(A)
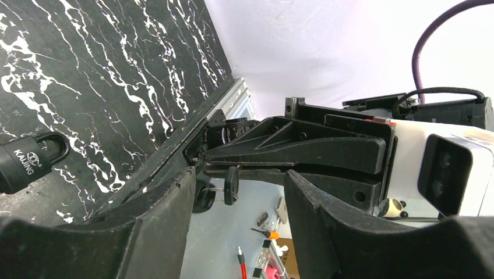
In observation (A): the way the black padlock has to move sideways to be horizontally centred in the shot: right.
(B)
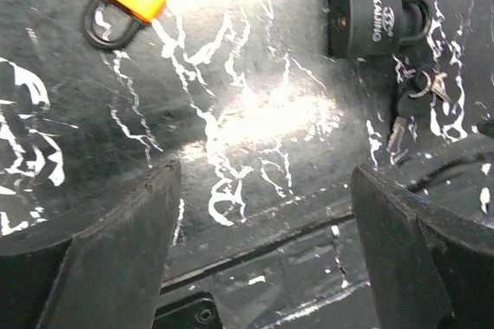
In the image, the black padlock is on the right.
